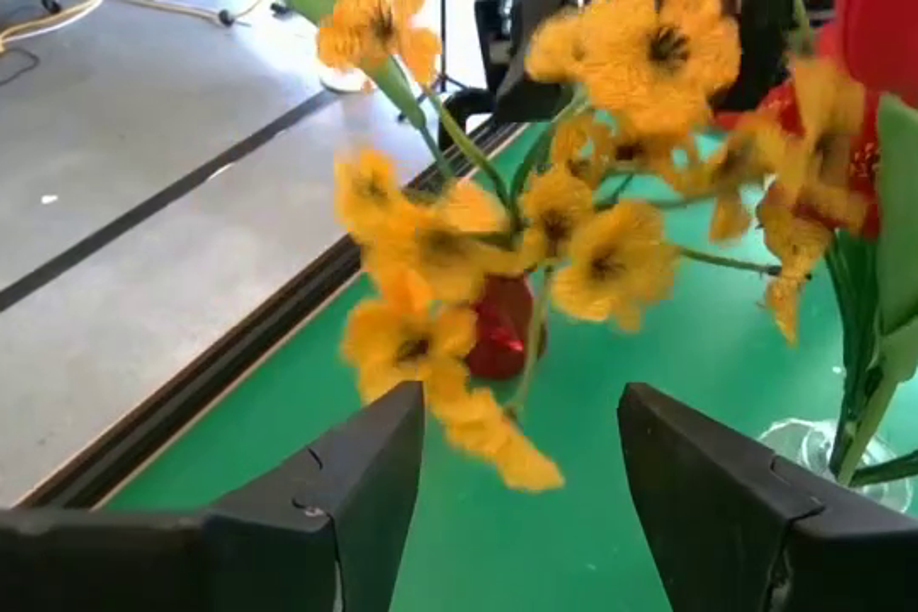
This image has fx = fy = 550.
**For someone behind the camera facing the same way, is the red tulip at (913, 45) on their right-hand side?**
yes

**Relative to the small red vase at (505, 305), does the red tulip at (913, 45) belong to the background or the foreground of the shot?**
the foreground

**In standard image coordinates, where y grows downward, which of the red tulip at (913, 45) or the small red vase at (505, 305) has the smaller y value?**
the red tulip

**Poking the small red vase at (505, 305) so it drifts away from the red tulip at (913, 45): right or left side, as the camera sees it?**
right

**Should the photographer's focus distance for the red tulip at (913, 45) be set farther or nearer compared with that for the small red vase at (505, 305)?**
nearer

